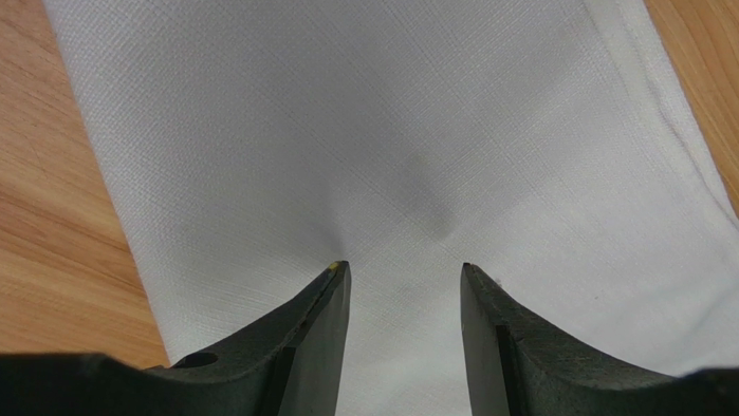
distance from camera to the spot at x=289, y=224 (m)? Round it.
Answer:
0.14 m
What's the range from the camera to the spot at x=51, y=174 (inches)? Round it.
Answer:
5 in
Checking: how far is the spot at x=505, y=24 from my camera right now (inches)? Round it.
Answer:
5 in
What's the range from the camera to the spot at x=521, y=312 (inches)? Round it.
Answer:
4 in
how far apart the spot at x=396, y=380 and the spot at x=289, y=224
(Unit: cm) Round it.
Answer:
10 cm
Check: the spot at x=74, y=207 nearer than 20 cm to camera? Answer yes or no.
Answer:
yes
